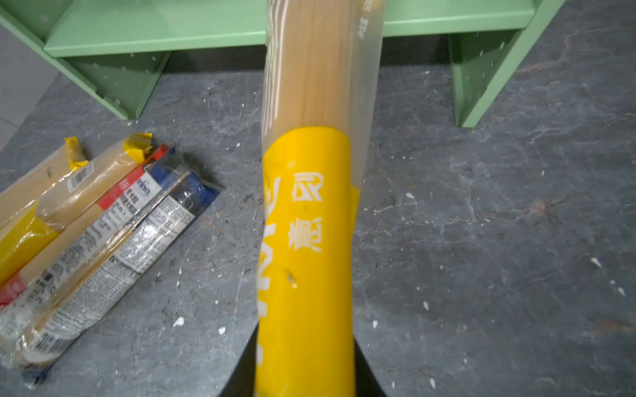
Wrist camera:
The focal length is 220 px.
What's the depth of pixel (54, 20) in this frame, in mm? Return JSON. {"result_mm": 275}
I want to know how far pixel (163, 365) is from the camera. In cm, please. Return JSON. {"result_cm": 23.2}
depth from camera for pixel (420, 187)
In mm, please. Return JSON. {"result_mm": 251}
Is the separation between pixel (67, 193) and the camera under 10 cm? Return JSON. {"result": false}
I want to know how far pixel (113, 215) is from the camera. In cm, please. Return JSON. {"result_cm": 25.5}
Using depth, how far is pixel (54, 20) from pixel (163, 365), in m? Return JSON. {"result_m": 0.406}
